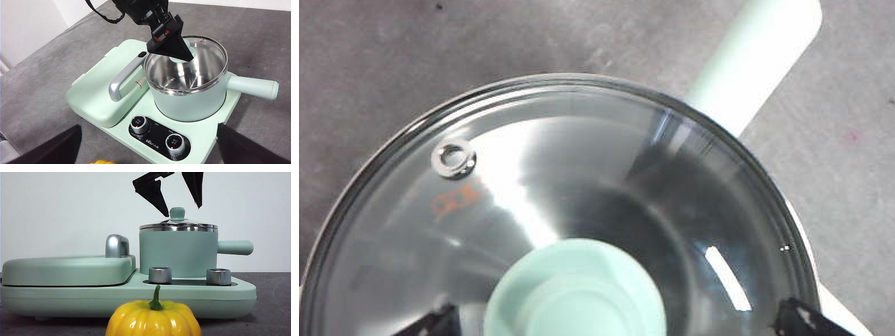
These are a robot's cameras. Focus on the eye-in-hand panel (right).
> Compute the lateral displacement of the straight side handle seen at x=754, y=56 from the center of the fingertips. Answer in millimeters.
51 millimeters right to line up with the straight side handle seen at x=754, y=56.
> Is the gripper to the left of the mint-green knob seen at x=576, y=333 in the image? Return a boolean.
false
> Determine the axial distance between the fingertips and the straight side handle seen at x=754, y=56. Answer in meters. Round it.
Something like 0.10 meters.
